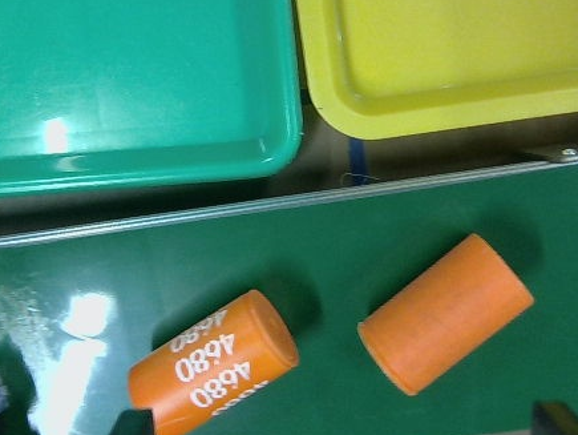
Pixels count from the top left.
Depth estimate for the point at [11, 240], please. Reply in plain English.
I'd estimate 0.345 m.
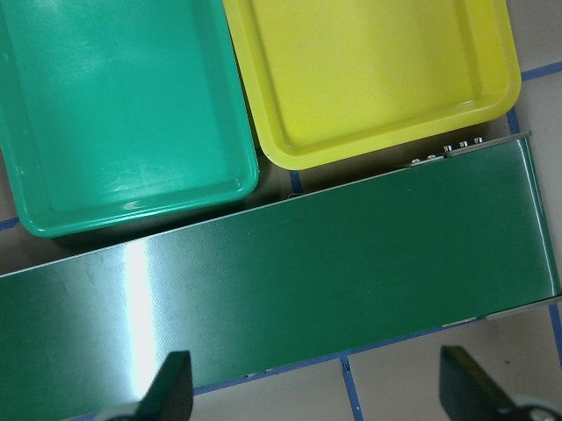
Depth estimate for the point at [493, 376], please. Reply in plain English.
I'd estimate 0.452 m.
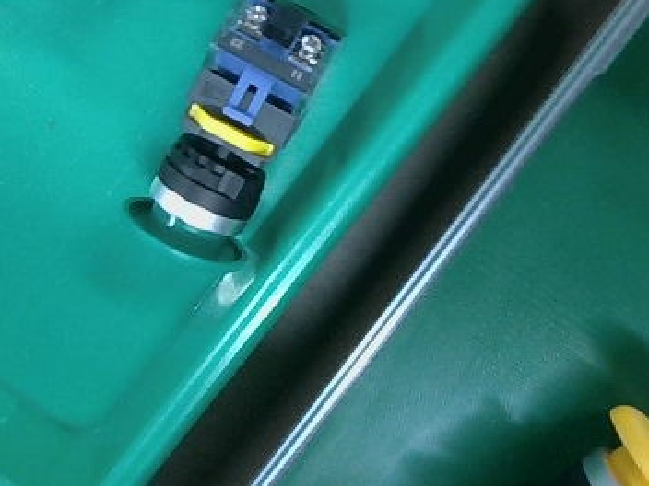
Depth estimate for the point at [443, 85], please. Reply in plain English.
I'd estimate 0.233 m.
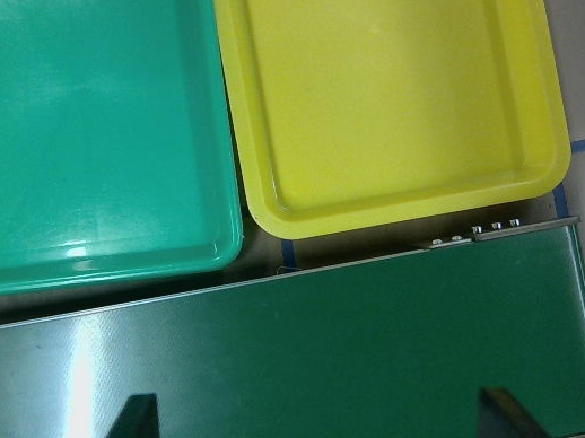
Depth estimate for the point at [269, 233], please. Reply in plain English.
I'd estimate 0.451 m.
